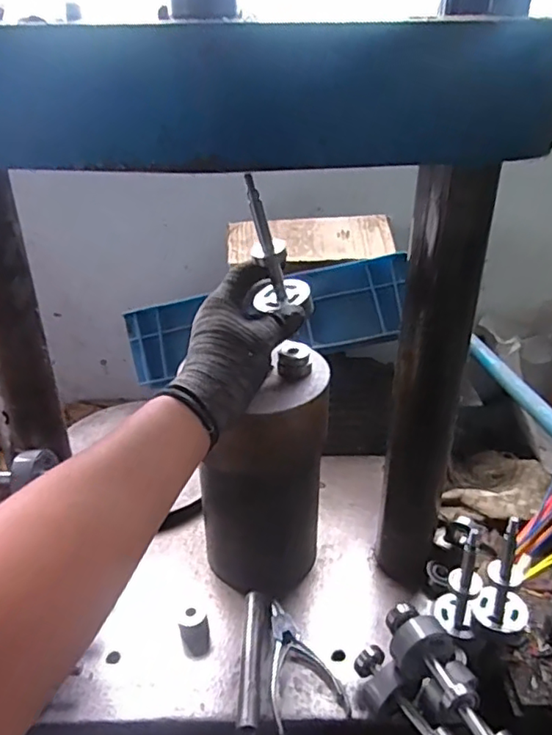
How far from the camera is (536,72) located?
40.1 cm

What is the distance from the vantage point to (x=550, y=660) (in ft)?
2.213

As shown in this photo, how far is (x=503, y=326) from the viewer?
1.208 meters

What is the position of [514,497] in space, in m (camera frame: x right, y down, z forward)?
(0.340, 0.186, 0.835)

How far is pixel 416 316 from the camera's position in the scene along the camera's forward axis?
53.2cm

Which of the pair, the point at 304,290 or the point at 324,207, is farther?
the point at 324,207

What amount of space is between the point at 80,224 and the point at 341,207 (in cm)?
50.4

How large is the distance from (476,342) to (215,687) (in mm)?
593

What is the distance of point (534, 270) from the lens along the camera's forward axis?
116.3 cm

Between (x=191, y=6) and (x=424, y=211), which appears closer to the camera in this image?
(x=191, y=6)

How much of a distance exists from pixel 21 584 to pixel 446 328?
395 millimetres

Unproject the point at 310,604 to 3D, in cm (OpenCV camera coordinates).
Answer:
(3.8, 26.0, 64.3)

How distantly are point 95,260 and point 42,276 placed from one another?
0.356ft

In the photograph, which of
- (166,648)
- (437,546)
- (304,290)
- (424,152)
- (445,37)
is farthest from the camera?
(437,546)

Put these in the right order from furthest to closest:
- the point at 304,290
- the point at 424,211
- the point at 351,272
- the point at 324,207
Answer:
the point at 324,207 → the point at 351,272 → the point at 304,290 → the point at 424,211

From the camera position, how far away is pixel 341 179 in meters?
1.068

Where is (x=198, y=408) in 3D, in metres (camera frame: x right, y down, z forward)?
(-0.058, 0.031, 0.441)

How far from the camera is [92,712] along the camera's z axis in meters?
0.540

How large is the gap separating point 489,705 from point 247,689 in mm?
350

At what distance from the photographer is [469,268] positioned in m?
0.502

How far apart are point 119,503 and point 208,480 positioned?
0.836 feet

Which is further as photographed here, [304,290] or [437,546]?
[437,546]

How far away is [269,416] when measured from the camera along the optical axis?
1.722 ft
